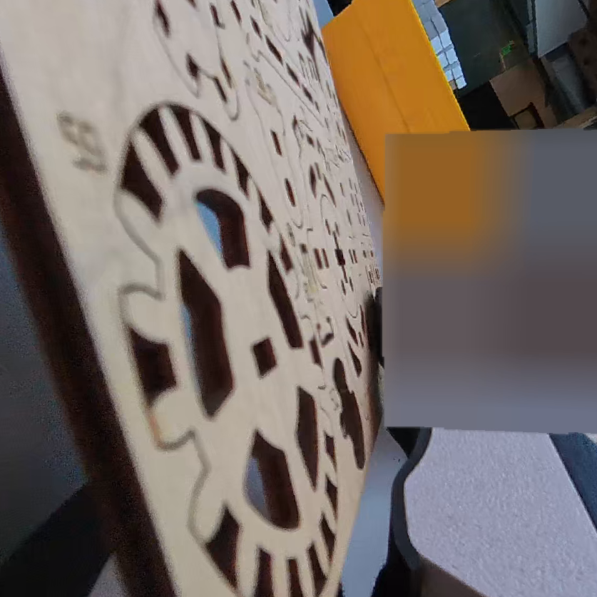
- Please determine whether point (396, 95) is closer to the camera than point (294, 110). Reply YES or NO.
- NO
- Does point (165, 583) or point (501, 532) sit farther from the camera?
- point (501, 532)
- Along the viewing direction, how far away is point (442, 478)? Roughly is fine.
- 8 cm
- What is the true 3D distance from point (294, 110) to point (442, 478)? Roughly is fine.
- 7 cm
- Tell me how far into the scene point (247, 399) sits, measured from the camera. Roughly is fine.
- 5 cm
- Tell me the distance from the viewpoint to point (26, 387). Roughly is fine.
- 12 cm
